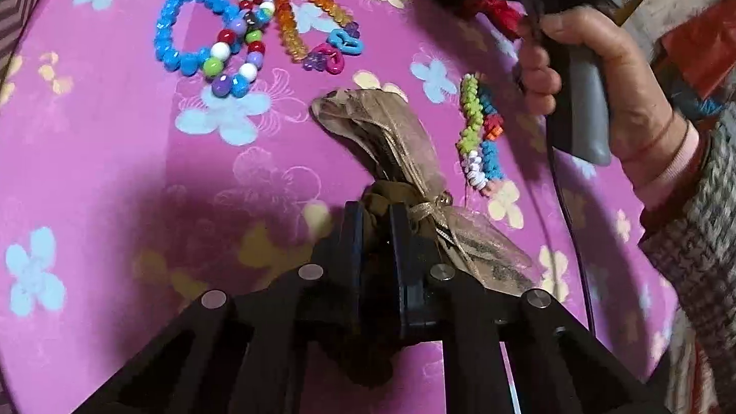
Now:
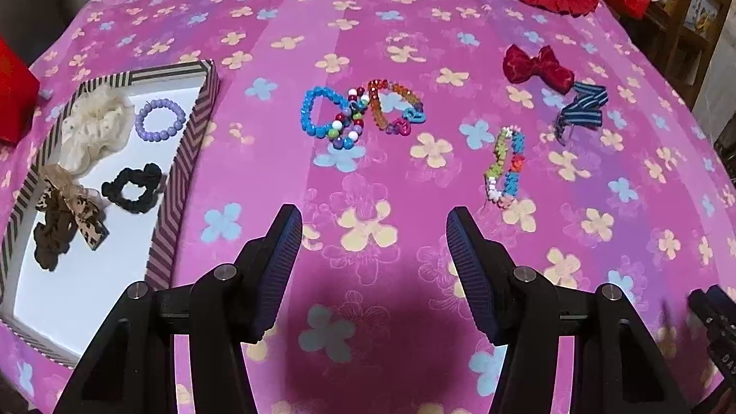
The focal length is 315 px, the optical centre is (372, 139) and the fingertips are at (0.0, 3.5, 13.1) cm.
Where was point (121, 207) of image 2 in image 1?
out of view
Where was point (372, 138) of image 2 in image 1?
[281, 77]
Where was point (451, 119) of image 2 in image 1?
[396, 53]
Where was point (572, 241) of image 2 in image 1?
[557, 235]
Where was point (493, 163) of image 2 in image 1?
[465, 127]
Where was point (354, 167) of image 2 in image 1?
[252, 134]
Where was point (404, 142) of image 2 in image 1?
[333, 86]
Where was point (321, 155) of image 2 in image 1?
[189, 111]
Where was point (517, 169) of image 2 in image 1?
[495, 137]
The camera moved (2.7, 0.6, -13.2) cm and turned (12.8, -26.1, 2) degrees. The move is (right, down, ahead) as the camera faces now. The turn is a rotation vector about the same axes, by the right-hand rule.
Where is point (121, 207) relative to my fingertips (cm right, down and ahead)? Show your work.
Match in image 1: out of view, so can't triangulate
Depth: about 20.5 cm
Right of the camera: about -21.8 cm
Down from the camera: about 5.9 cm
From the fingertips = (right, down, depth) - fingertips = (-21.8, 5.9, 20.5) - (0.0, 3.5, 13.1) = (-21.8, 2.4, 7.4) cm
Would closing now pinch that exact spot? no
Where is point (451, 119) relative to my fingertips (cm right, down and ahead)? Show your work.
Match in image 1: (396, 53)
Lens distortion: small
Corrected for the turn = (396, 53) rotated by (-12.8, 26.1, -2) degrees = (551, 116)
Parallax in x = 551 - 451 = 100 px
Pixels from centre = 551 - 372 = 179 px
Depth = (focal length * move right - pixels from centre * move ahead) / parallax = (315 * 2.7 - 179 * (-13.2)) / 100 = (850.5 - (-2362.8)) / 100 = 3213.3 / 100 = 32.1 cm
Right of the camera: about 8.2 cm
Down from the camera: about -2.1 cm
From the fingertips = (right, down, depth) - fingertips = (8.2, -2.1, 32.1) - (0.0, 3.5, 13.1) = (8.2, -5.6, 19.0) cm
Would closing now pinch that exact spot? no
